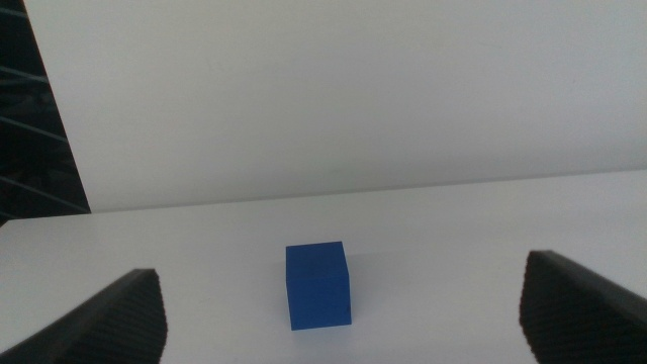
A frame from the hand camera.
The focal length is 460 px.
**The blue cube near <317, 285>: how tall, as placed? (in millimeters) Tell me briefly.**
It's 54 mm tall.

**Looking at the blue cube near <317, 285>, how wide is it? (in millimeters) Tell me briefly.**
It's about 47 mm across.

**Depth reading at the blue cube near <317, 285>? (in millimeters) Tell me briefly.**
About 354 mm.

